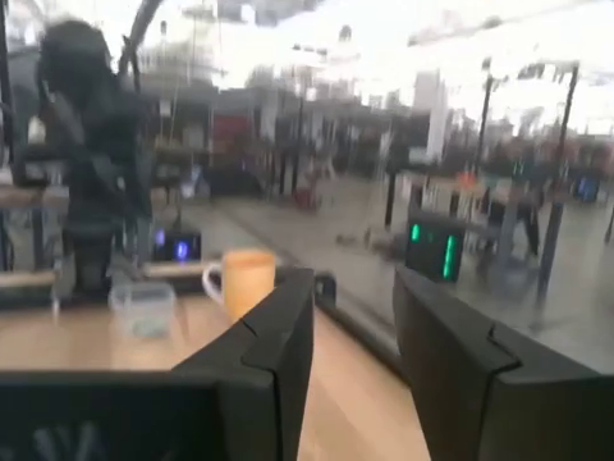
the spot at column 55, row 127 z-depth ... 0.46m
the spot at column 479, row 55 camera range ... 4.11m
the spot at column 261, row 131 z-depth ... 4.99m
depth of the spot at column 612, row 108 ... 3.63m
